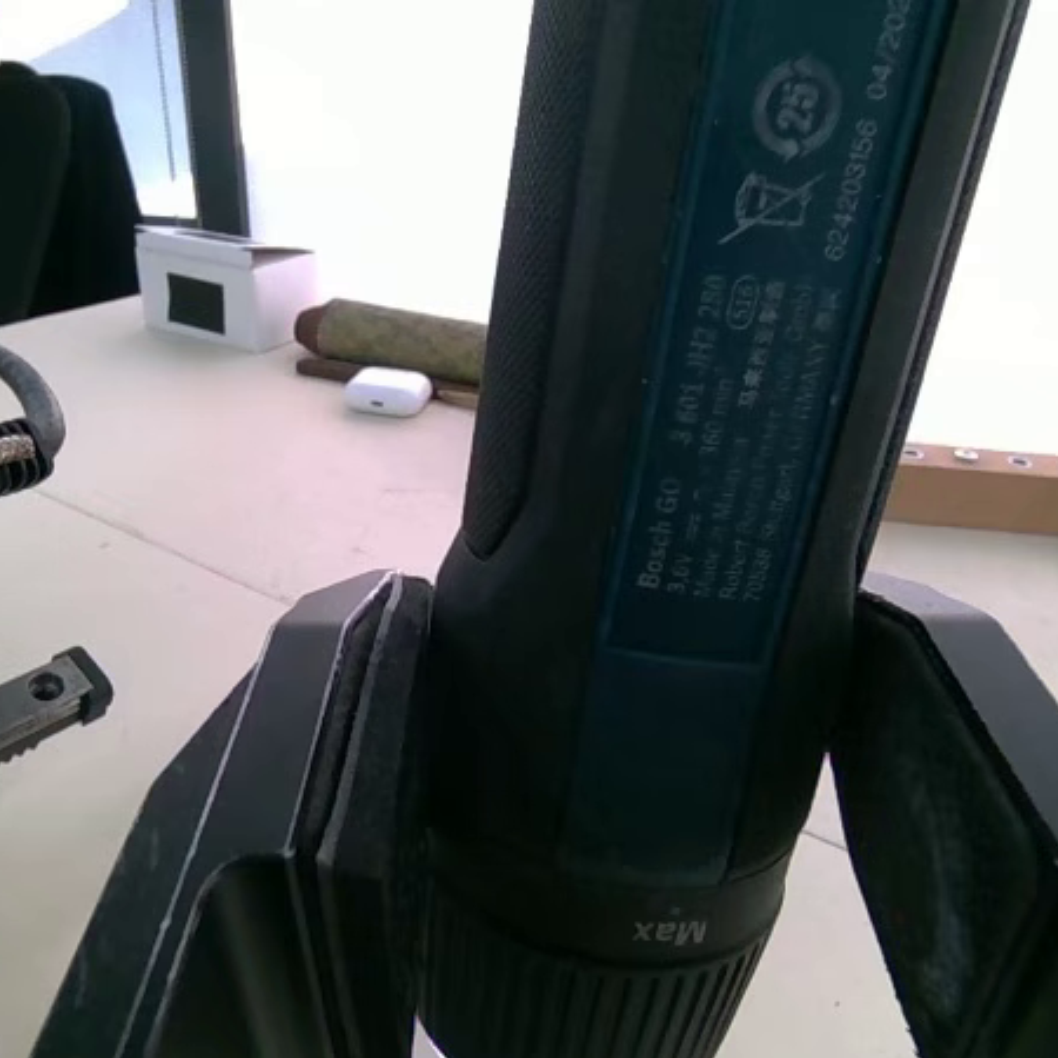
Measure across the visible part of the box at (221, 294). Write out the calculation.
True size ≈ 7.2 cm
Opposite edges: (213, 339), (232, 239)
Size in pixels = √((232 - 213)² + (339 - 239)²) = 102 px
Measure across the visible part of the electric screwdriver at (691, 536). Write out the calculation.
True size ≈ 3.2 cm
Opposite edges: (466, 499), (863, 565)
Size in pixels = √((863 - 466)² + (565 - 499)²) = 402 px
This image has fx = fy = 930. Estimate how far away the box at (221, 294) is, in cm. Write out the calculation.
Depth = focal length · true size / size in pixels = 930 · 7.2 / 102 = 65.6 cm
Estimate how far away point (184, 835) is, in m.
0.060
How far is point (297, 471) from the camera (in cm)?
47.9
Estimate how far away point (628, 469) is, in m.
0.067
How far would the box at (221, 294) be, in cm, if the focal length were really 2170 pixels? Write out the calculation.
Depth = focal length · true size / size in pixels = 2170 · 7.2 / 102 = 153.2 cm
